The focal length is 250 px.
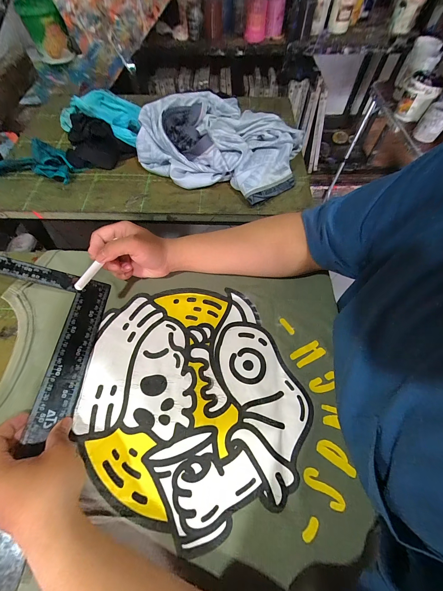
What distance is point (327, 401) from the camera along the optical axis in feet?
0.95

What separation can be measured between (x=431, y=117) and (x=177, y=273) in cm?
125.8

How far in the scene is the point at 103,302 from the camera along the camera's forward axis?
0.35m

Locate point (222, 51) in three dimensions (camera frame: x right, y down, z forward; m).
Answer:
(0.006, -1.440, 1.449)

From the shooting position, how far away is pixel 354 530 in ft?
0.78

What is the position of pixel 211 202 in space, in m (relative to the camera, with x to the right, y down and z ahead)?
(-0.019, -0.169, 0.445)

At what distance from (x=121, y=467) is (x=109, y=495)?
2.5 centimetres

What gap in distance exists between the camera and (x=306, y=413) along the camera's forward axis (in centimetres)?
28.3

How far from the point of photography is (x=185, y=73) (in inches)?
51.68

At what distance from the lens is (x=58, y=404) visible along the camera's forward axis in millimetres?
276

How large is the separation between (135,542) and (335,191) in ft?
6.88

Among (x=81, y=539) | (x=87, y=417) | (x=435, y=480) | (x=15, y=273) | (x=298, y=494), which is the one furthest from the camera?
(x=15, y=273)

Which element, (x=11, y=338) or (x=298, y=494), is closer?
(x=298, y=494)

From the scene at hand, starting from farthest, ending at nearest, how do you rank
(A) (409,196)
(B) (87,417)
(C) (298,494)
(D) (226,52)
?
(D) (226,52) → (B) (87,417) → (C) (298,494) → (A) (409,196)

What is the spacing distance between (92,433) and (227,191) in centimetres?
42.2

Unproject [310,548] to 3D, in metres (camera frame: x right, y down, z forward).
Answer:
(0.084, 0.239, 0.232)

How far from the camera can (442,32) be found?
4.000 ft

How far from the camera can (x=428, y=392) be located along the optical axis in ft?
0.55

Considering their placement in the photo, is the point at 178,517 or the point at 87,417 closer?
the point at 178,517

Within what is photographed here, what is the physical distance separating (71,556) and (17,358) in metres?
0.23

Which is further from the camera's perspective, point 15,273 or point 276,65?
point 276,65

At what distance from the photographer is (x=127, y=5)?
104.6 cm

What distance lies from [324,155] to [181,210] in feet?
6.58
